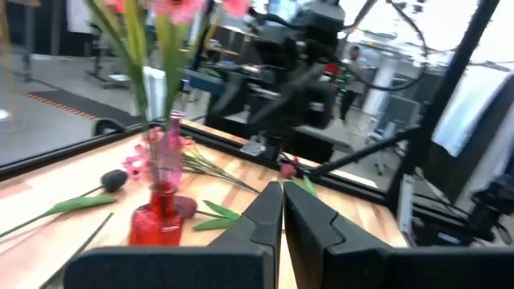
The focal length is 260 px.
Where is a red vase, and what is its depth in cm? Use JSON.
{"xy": [157, 221], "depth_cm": 28.3}
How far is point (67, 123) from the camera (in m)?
2.56
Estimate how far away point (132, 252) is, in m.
0.04
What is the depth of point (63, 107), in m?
2.89
